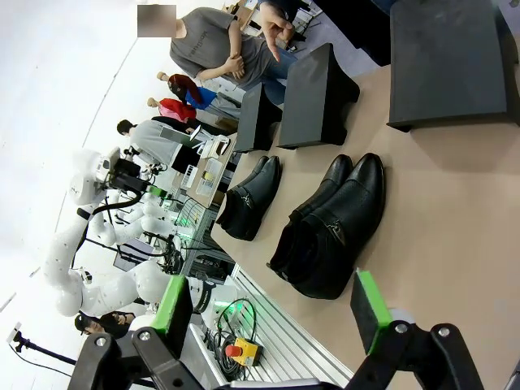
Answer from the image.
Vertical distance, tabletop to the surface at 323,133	57mm.
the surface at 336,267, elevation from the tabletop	45mm.
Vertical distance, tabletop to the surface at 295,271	87mm.
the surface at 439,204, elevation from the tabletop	0mm.
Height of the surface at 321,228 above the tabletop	87mm.
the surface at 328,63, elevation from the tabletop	105mm.
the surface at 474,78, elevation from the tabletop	70mm.
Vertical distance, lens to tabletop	364mm.
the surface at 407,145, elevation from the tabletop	0mm.
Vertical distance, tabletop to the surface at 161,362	341mm.
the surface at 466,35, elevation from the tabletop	88mm.
